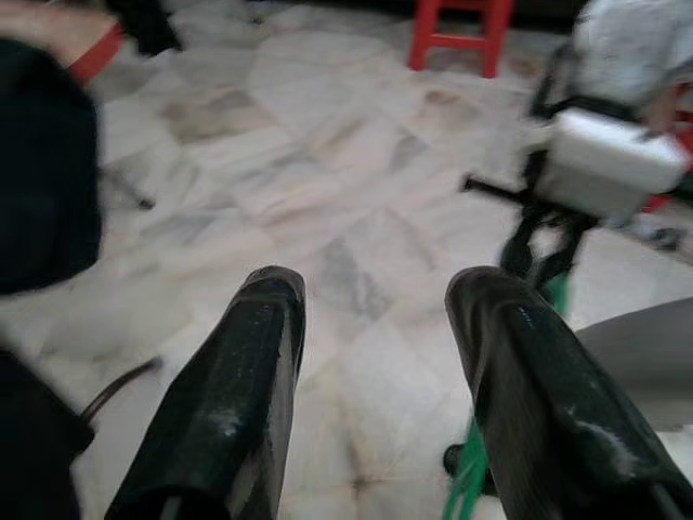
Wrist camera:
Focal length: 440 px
Operator: So how far away from us is pixel x=627, y=317 in this picture? Answer in cm. Roughly is fine. Just the number.
Robot: 32
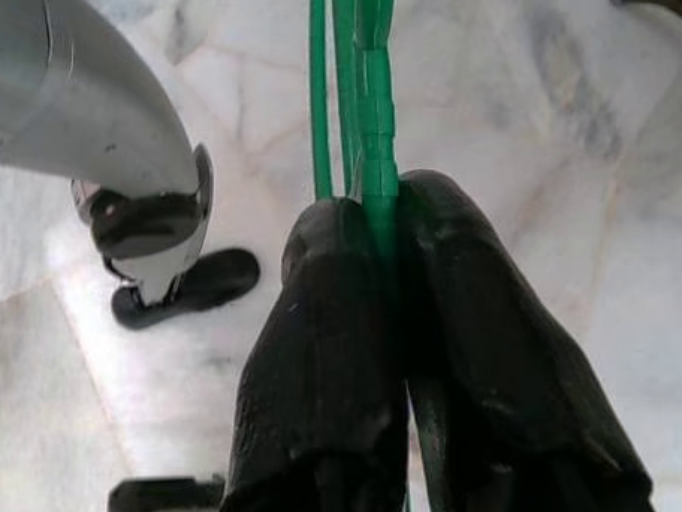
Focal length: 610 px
Operator: So how far away from us is pixel x=14, y=274 in this picture? Answer in cm. Roughly is fine. Just the number.
Robot: 78
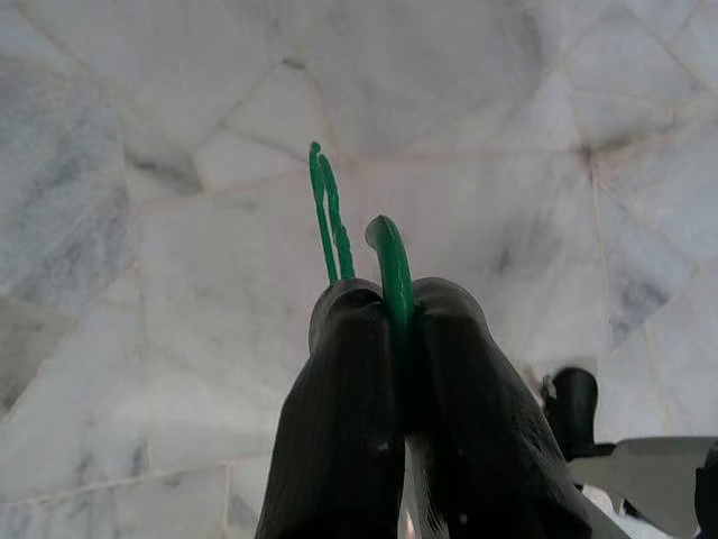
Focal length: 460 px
Operator: So how far away from us is pixel x=578, y=46 in this picture? Answer in cm. Roughly is fine. Just the number.
Robot: 71
